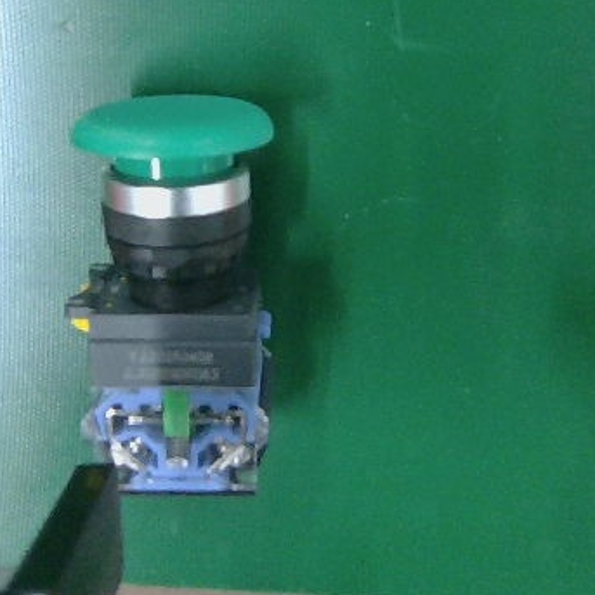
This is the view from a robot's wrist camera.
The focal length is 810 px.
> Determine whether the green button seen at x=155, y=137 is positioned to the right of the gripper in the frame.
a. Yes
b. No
b.
